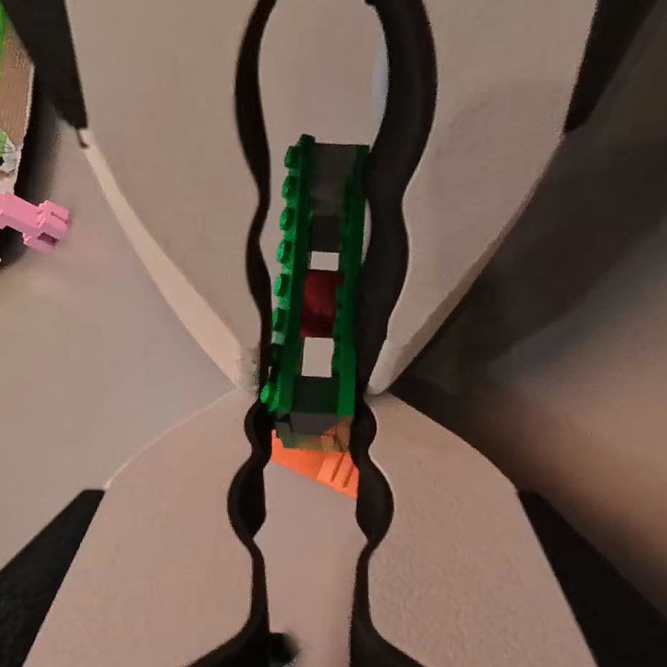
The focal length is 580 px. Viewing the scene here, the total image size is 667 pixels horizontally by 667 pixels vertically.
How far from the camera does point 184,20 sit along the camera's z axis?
3.14 inches

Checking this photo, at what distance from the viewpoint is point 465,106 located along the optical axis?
88mm

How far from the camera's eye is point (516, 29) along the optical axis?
0.085 meters

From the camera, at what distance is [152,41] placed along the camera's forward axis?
8.0 cm

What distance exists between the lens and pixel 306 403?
11.4 cm

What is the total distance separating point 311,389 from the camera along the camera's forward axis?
0.381ft
